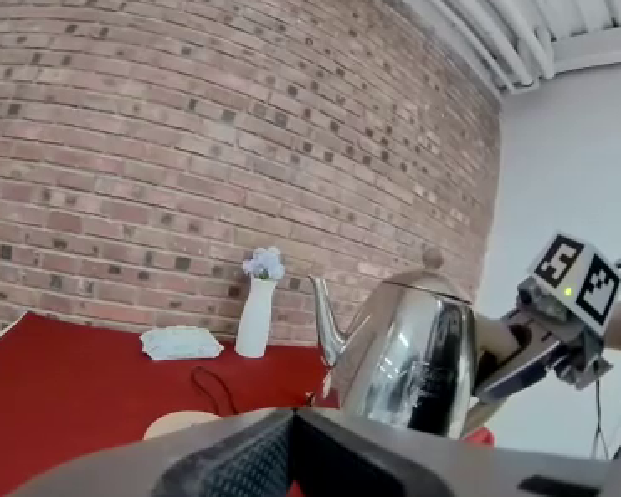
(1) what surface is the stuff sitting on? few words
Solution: A red tabletop or cloth
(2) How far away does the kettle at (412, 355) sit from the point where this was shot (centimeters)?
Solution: 19.0 centimetres, roughly.
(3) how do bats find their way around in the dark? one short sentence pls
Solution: Most bats use echolocation, making calls and listening for the echoes.
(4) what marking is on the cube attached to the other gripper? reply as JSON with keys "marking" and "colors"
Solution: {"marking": "square fiducial tags", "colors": ["black", "white"]}
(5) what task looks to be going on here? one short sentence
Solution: A second gripper seems to be holding a metal kettle, maybe to pour from it.
